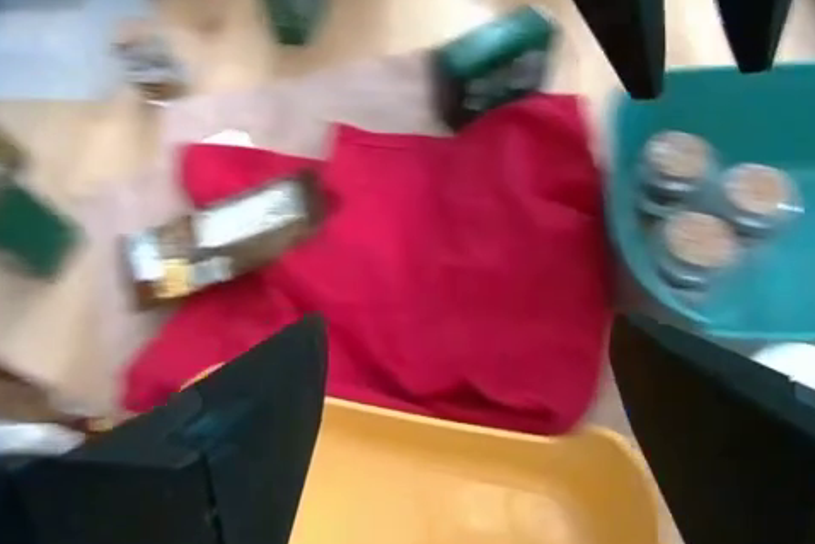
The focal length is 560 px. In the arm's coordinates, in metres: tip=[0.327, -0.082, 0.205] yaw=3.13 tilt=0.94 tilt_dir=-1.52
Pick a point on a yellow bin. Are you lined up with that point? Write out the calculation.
Yellow bin: at (425, 486)
Going straight down, the gripper lands at: (466, 504)
Gap right in the image ~ -0.021 m
Gap up in the image ~ 0.009 m
Image right, in the arm's axes = (cos(yaw), sin(yaw)) = (cos(3.13), sin(3.13)) = (-1.000, 0.012)
Image up, in the arm's axes = (-sin(yaw), cos(yaw)) = (-0.012, -1.000)
Move = gap right * image right + gap up * image up = -0.021 * (-1.000, 0.012) + 0.009 * (-0.012, -1.000) = (0.021, -0.009) m
Target = tip + move = (0.327, -0.082) + (0.021, -0.009) = (0.348, -0.091) m
Distance to move = sqrt(0.021**2 + (-0.009)**2) = 0.023 m
Lined up (within 0.02 m)? 0.023 >= 0.02, so no
